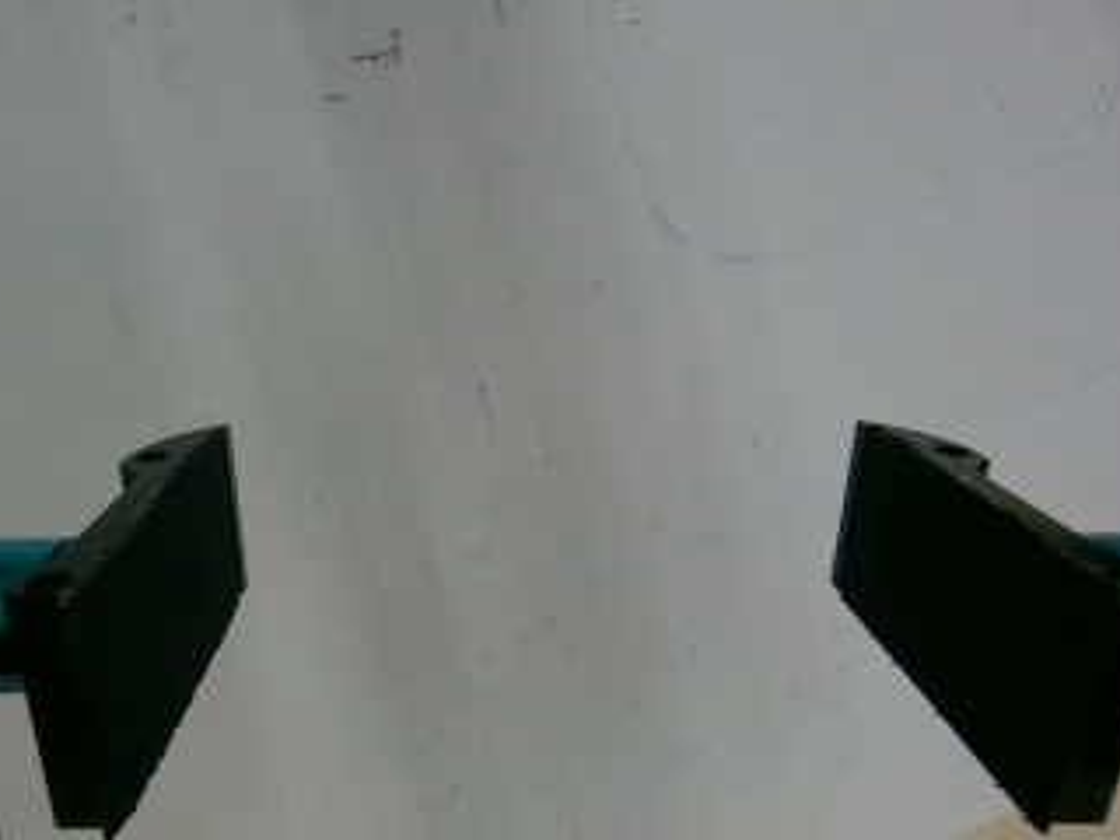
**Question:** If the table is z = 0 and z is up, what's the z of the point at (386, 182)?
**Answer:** 0.0 cm

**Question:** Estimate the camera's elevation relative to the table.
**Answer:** 20.0 cm

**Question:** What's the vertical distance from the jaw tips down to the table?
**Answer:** 9.2 cm

